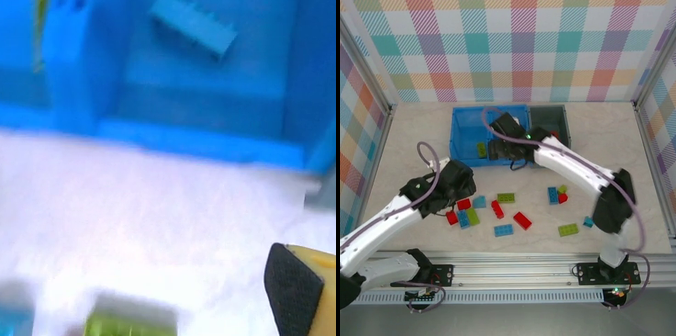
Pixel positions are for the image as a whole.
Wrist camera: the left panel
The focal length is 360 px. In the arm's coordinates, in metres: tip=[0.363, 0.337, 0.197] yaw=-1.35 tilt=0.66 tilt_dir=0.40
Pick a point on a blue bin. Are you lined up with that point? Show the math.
Blue bin: pixel (194, 136)
Where the gripper would land if lowered straight down: (154, 221)
Gap right in the image ≈ 0.029 m
Gap up in the image ≈ 0.054 m
Image right, in the arm's axes = (cos(yaw), sin(yaw)) = (cos(-1.35), sin(-1.35)) = (0.219, -0.976)
Image up, in the arm's axes = (-sin(yaw), cos(yaw)) = (0.976, 0.219)
Move = gap right × image right + gap up × image up = 0.029 × (0.219, -0.976) + 0.054 × (0.976, 0.219) = (0.059, -0.016) m
Target = tip + move = (0.363, 0.337) + (0.059, -0.016) = (0.422, 0.321) m
Distance to move = √(0.059² + (-0.016)²) = 0.061 m
Lined up (within 0.02 m)? 0.061 ≥ 0.02, so no
